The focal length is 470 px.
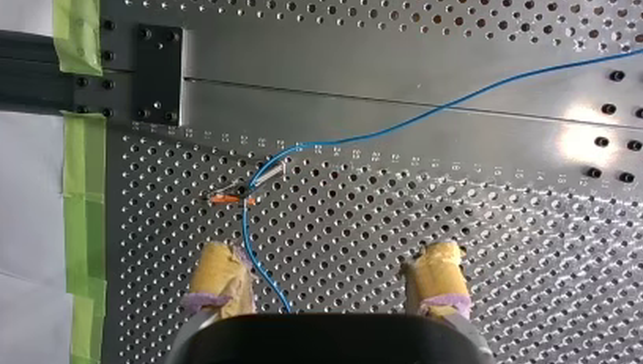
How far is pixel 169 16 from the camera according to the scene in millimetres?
486

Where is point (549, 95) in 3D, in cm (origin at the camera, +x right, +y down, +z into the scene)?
(21.3, -8.1, 44.7)

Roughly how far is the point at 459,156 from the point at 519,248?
0.365 ft

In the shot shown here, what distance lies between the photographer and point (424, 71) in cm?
46.0

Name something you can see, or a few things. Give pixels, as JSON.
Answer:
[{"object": "blue cable", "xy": [460, 101]}]

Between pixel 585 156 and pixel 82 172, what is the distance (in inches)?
20.60

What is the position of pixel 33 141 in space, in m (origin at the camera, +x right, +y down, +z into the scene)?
(-0.323, -0.046, 0.537)

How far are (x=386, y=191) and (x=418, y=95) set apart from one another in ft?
0.329

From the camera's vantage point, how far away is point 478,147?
18.29 inches

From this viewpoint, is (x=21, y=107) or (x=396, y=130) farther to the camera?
(x=21, y=107)

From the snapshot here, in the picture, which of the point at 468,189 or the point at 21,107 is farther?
the point at 21,107

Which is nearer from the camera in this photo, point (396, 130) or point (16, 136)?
point (396, 130)

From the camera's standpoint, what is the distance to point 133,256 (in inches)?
21.39

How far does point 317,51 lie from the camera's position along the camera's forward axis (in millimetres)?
471

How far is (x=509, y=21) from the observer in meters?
0.440

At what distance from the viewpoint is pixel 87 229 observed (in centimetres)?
54.6

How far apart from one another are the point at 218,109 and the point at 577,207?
37.3 centimetres

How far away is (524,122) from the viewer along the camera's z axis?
1.490ft
